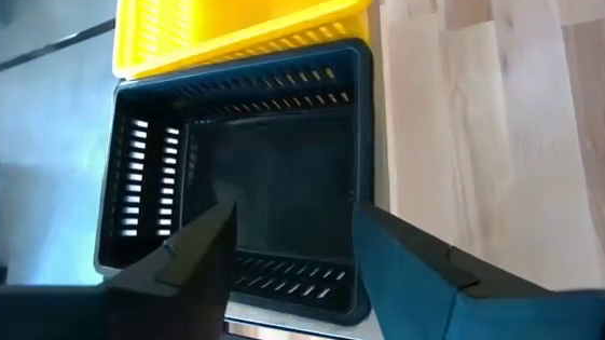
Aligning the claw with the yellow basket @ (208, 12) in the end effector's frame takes 5.7 centimetres left and 6.9 centimetres up.
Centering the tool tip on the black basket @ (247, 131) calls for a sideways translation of 2.5 centimetres left.
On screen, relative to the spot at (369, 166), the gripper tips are lower.
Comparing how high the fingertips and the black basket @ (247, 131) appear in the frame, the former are lower.
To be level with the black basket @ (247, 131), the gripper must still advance 11.8 centimetres.
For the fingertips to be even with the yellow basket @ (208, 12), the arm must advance 18.7 centimetres.
